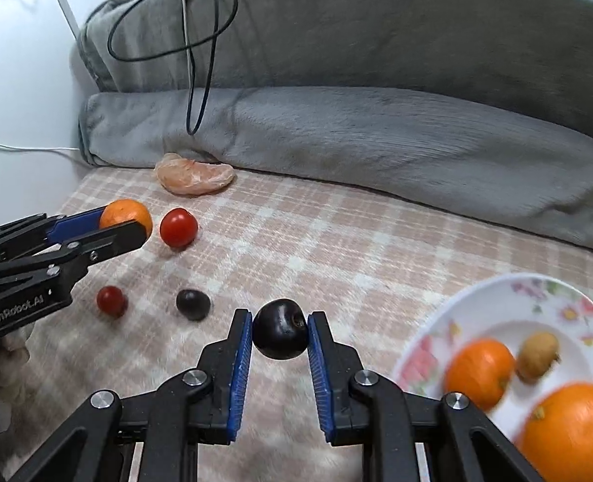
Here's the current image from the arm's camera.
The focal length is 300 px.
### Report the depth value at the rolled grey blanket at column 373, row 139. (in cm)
21.9

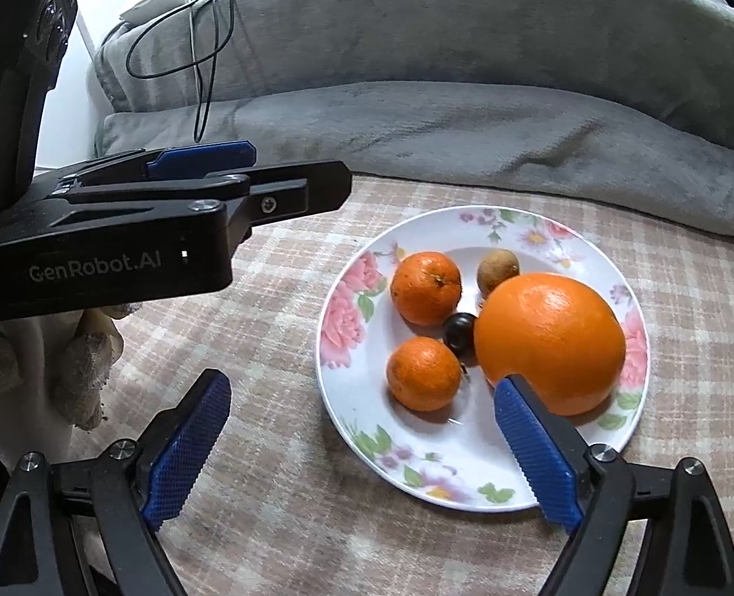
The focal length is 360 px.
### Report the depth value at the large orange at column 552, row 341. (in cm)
13.1

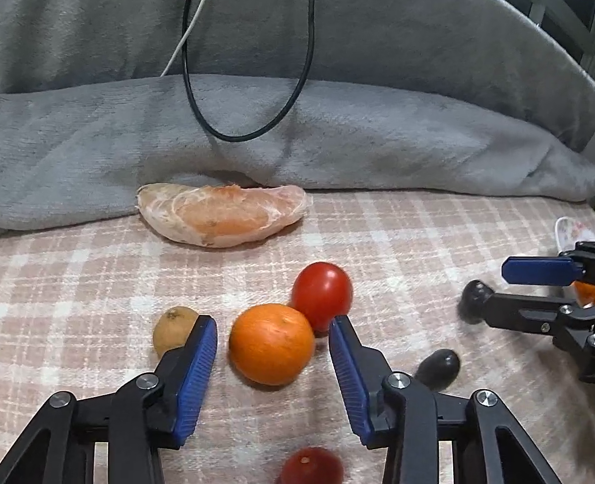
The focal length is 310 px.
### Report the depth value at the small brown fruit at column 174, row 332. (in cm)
11.6

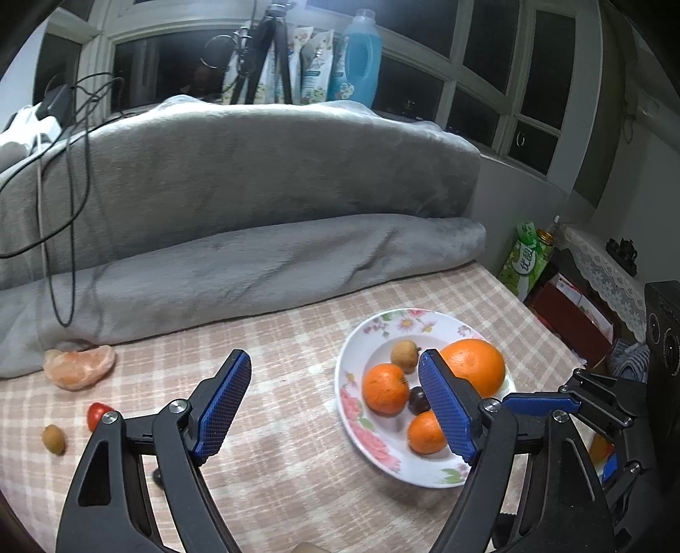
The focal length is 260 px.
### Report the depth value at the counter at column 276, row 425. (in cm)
18.3

